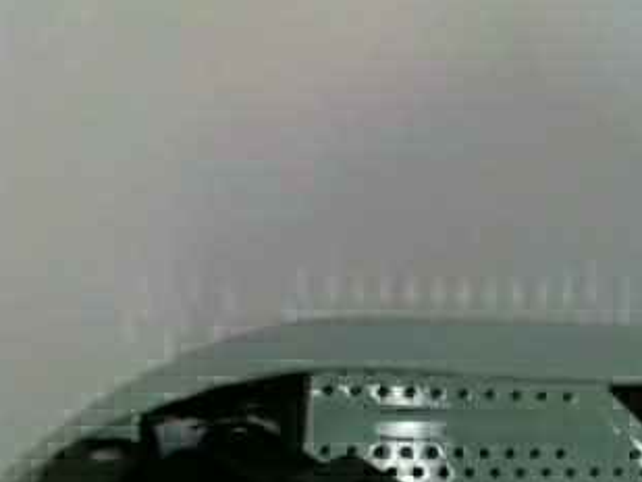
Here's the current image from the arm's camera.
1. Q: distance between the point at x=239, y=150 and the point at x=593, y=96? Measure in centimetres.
10.2
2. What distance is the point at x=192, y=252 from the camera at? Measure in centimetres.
19.2
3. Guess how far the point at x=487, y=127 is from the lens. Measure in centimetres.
18.5
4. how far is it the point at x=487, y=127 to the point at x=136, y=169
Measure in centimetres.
10.3
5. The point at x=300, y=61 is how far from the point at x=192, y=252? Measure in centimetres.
6.4
